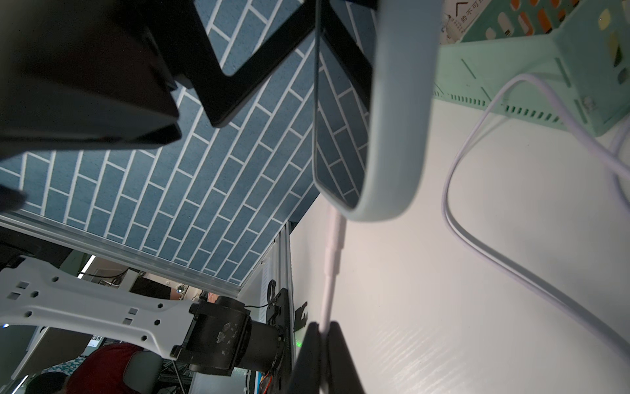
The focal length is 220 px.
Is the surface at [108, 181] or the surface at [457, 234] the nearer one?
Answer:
surface at [457, 234]
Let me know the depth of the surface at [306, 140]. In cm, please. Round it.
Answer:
51
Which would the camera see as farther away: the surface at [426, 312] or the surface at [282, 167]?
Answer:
surface at [282, 167]
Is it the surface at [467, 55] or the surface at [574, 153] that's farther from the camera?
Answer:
surface at [467, 55]
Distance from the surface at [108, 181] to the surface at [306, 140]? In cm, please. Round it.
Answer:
46
